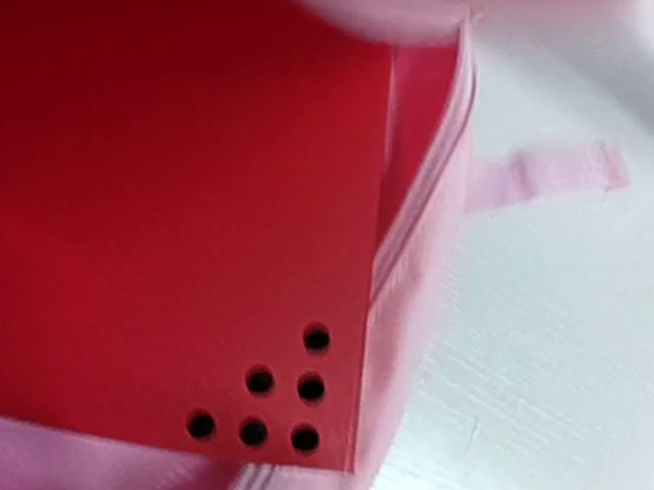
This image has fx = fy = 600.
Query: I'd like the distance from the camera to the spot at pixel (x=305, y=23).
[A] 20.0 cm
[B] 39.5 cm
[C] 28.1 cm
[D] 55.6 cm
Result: [A]
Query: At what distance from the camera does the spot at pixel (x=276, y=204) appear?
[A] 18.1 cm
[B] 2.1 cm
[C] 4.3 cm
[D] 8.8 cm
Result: [A]
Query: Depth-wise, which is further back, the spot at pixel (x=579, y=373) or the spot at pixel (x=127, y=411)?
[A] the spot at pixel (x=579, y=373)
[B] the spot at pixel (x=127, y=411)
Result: [A]
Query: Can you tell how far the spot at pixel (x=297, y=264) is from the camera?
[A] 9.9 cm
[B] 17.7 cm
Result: [B]
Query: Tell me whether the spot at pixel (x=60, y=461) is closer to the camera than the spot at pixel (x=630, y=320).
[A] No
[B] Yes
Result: [B]
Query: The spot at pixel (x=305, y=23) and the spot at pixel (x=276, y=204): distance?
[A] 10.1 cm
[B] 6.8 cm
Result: [B]
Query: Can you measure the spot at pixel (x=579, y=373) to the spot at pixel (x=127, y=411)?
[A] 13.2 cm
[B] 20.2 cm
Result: [B]
